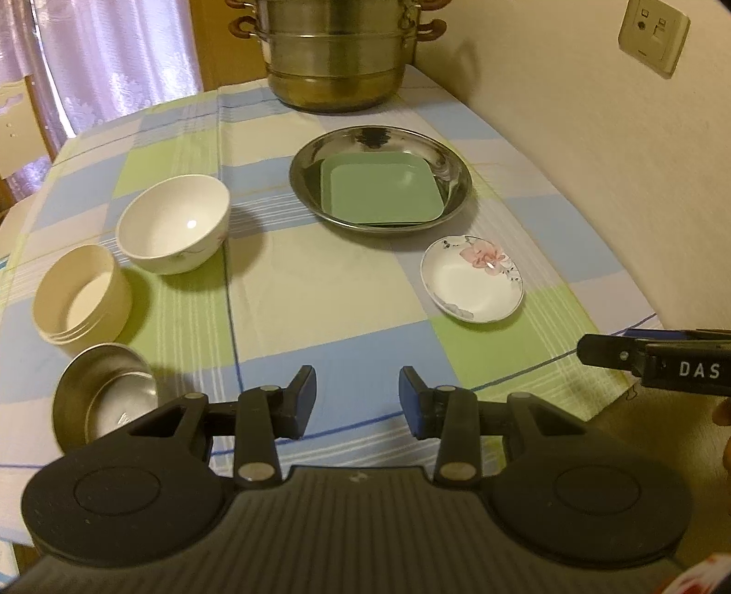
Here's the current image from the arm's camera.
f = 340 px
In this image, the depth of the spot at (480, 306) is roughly 32.0 cm.
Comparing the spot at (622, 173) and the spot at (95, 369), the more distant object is the spot at (622, 173).
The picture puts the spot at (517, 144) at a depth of 51.2 cm.
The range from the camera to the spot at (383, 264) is 34.8 cm.
